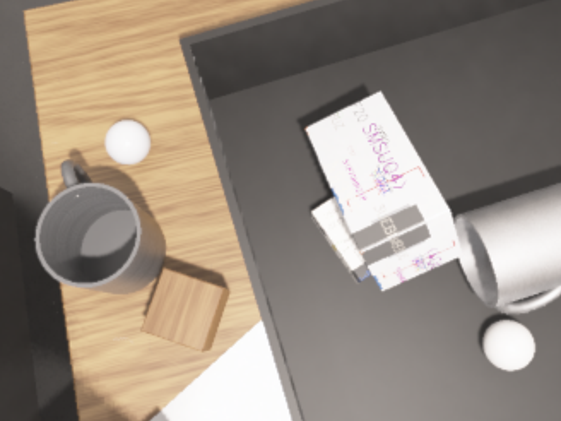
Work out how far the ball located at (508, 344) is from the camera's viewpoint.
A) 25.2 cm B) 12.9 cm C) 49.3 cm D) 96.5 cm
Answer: C
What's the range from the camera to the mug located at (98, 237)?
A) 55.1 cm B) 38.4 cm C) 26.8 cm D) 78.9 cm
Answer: A
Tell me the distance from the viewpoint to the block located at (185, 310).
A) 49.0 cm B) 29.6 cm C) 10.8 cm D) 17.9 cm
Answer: A
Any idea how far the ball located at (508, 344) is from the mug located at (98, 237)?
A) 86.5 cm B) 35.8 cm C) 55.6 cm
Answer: B
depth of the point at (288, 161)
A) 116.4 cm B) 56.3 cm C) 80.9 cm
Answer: B
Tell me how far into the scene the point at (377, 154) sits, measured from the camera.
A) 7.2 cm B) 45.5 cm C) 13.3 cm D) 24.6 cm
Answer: B
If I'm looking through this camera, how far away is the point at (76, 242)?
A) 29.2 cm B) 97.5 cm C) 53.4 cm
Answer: C
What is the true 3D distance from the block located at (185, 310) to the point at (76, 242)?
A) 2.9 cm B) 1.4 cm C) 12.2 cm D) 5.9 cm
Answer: C
